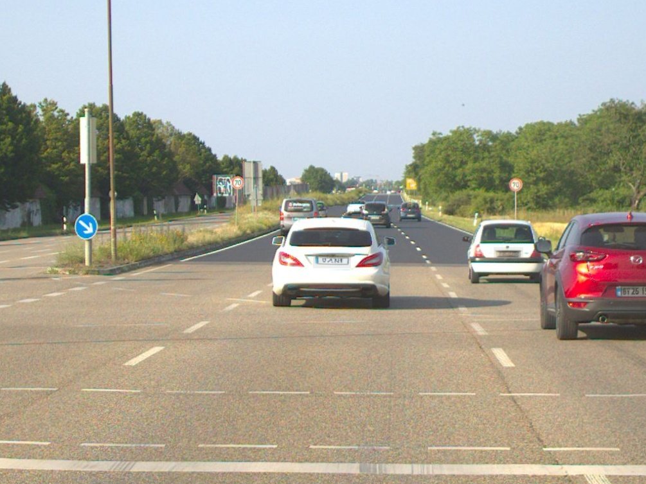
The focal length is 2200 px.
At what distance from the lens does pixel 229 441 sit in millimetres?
15272

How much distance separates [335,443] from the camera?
15.2 meters

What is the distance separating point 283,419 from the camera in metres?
17.0

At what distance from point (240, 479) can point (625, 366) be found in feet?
35.0

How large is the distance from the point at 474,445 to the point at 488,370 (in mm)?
7171

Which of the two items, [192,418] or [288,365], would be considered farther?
[288,365]

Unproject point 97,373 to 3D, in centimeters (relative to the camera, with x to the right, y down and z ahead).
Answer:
(-221, 128, 2154)

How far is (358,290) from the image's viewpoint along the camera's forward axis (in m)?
33.4

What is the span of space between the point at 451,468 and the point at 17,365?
9.40m

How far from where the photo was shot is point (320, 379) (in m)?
21.1

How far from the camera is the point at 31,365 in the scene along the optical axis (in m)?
22.4

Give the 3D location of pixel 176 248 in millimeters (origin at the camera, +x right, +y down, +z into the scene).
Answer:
(-4307, 174, 64832)

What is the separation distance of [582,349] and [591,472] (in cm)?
1214

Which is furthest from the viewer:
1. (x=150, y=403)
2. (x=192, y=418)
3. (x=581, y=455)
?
(x=150, y=403)

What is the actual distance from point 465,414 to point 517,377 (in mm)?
3879

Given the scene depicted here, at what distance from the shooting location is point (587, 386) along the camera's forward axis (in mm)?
20380

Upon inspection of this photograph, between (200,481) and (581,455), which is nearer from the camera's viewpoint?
(200,481)

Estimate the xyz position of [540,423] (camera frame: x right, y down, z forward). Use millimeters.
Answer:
(1665, 1382, 16883)

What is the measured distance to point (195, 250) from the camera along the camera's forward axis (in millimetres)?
66413

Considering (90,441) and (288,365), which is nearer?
(90,441)

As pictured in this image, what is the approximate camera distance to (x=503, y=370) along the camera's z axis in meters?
22.5

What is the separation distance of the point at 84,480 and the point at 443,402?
6125 millimetres

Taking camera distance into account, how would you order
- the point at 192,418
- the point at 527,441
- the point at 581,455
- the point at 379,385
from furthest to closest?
1. the point at 379,385
2. the point at 192,418
3. the point at 527,441
4. the point at 581,455
